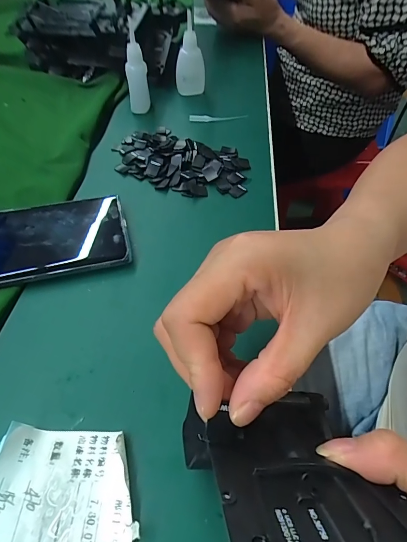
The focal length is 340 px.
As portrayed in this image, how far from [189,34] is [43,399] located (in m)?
0.395

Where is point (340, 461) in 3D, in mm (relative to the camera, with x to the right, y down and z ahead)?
(51, 71, 127)

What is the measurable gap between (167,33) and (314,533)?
0.506m

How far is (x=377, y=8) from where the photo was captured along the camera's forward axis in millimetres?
524

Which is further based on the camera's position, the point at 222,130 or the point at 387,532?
the point at 222,130

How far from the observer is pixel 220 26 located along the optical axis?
0.586 metres

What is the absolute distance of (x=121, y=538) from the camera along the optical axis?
14.6 cm

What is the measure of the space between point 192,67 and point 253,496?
430 millimetres

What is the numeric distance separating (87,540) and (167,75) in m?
0.461

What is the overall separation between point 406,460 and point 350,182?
0.888m

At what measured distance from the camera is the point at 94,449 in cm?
16.9

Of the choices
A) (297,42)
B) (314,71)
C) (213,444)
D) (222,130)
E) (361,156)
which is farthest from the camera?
(361,156)

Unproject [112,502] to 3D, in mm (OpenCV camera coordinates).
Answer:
(-41, 105, 155)

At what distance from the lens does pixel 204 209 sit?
29.0 cm

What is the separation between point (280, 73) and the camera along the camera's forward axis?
0.755 metres

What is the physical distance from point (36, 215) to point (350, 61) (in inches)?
22.03

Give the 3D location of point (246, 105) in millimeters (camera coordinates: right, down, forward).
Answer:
(53, -207, 427)

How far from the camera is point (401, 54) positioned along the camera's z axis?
0.537 m

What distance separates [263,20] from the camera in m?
0.543

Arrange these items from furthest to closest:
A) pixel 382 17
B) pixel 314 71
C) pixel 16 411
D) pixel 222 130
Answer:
pixel 314 71 > pixel 382 17 > pixel 222 130 > pixel 16 411

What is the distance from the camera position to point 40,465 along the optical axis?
0.163 m

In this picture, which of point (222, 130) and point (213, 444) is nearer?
point (213, 444)

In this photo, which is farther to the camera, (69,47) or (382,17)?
(382,17)
